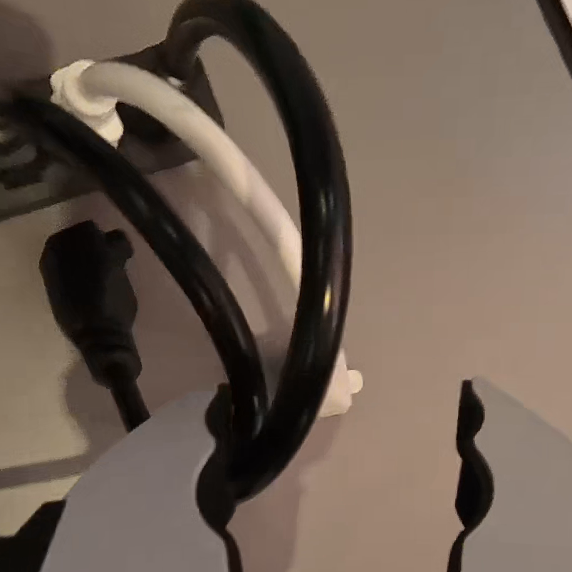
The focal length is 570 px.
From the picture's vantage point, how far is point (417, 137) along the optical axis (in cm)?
30.6

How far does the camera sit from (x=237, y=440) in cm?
12.5

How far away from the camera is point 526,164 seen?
321 millimetres

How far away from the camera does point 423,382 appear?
0.287 meters

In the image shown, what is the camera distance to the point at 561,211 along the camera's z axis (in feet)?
1.060

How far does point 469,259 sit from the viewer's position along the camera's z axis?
0.997 ft

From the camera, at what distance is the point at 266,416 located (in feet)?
0.418
